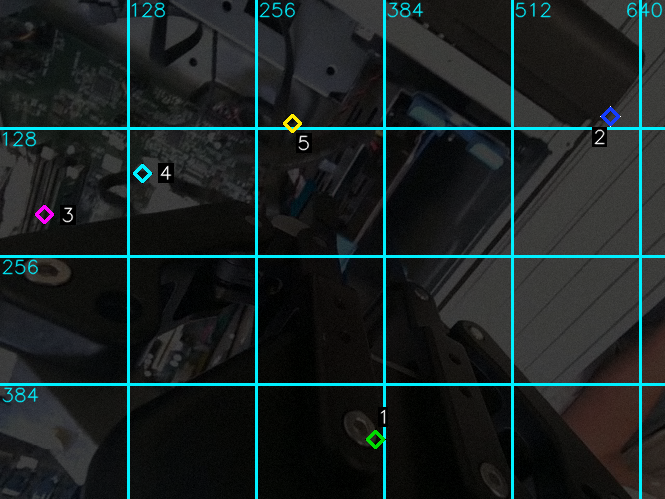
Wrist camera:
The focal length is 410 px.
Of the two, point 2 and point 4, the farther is point 2.
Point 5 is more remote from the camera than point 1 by 25.5 centimetres.
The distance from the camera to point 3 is 32.0 centimetres.
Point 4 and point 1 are 21.2 centimetres apart.
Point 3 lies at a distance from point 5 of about 20.8 centimetres.
